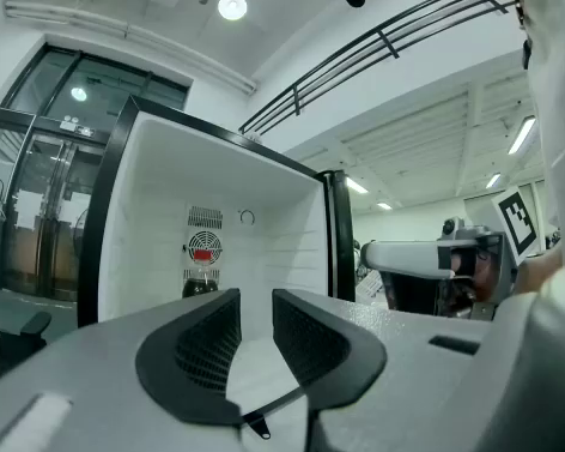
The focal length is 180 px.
distance from the spot at column 374, row 208 to the spot at column 277, row 108 (feet) ... 14
larger camera distance the spot at column 396, row 140 or the spot at column 353, row 86 ... spot at column 396, row 140
Euclidean distance the spot at column 110, row 315 to the spot at column 262, row 109 (feet) ... 11
sensor-to-spot at column 374, row 208 distance (feet) ... 17
